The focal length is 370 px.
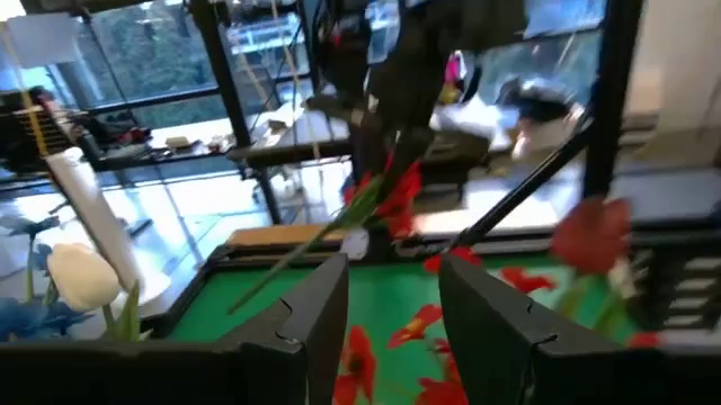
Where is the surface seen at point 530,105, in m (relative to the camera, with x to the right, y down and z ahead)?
(1.278, -0.779, 2.799)

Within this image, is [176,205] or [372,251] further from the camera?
[176,205]

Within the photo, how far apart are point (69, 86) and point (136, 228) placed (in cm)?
160.9

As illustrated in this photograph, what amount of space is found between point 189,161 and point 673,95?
3189 millimetres

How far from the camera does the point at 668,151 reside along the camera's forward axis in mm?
2647

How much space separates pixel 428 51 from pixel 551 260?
490 mm

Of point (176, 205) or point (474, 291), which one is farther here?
point (176, 205)

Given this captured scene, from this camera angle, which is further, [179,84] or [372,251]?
[179,84]

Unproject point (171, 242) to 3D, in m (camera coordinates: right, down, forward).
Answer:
(-1.580, 0.299, 2.984)

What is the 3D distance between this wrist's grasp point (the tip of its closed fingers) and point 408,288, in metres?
0.561

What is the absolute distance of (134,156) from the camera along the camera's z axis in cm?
208.9

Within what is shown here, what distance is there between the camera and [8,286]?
269.9 centimetres

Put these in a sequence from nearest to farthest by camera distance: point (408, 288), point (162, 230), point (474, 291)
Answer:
point (474, 291), point (408, 288), point (162, 230)

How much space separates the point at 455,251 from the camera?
2.271 feet

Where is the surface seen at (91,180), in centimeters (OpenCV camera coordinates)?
(-152.1, -14.3, 201.9)

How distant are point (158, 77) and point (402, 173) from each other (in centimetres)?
377.8

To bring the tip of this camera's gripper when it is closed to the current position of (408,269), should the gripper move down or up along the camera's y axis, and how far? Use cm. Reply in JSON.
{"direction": "down", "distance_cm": 10.2}

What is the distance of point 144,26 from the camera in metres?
3.168

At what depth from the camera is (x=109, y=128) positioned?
2.500 metres

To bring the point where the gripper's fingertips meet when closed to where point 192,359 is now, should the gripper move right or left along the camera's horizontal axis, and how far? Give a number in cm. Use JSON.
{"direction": "left", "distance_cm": 2.7}

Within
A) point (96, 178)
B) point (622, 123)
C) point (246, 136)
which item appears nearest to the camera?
point (622, 123)

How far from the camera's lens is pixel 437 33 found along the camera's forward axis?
12.44 inches

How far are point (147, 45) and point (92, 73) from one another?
661 millimetres

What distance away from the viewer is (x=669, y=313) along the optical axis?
664mm

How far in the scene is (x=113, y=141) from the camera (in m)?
2.442

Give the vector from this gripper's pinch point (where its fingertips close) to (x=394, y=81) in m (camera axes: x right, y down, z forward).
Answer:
(0.018, -0.133, 0.225)

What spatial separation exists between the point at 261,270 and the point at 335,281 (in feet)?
2.358
